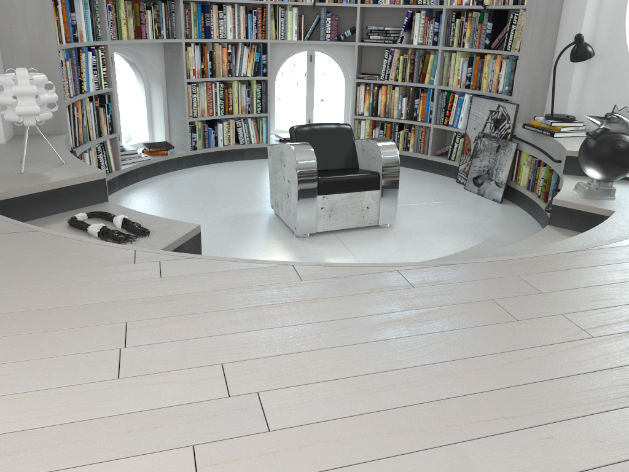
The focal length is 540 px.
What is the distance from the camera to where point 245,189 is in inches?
199

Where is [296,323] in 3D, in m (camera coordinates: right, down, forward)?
(-0.05, 0.29, 1.55)

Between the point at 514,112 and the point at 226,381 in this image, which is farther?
the point at 514,112

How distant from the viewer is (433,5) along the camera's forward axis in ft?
17.5

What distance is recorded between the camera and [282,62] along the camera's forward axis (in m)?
6.29

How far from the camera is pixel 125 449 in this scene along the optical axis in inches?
42.6

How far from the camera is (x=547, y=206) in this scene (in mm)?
3466

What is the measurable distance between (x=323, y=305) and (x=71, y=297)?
0.76 m

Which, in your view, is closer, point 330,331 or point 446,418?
point 446,418

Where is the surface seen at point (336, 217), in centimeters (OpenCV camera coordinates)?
(16, -2, 401)

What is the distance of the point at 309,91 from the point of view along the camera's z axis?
6414mm

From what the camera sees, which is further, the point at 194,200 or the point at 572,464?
the point at 194,200

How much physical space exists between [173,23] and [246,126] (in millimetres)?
1294

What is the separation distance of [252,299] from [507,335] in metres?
0.75

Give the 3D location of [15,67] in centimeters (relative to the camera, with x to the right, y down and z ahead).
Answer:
(-199, -101, 362)

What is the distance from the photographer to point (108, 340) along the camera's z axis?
1.44 m

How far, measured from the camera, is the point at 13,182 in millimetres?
2721

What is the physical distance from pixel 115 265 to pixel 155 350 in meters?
0.57

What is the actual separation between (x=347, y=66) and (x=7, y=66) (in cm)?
361

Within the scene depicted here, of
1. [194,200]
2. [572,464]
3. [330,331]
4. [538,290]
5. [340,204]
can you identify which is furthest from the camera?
[194,200]

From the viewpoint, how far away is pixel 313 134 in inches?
170

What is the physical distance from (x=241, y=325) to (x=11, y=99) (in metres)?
2.00

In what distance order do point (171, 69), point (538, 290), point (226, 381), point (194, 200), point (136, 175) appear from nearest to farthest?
point (226, 381)
point (538, 290)
point (194, 200)
point (136, 175)
point (171, 69)
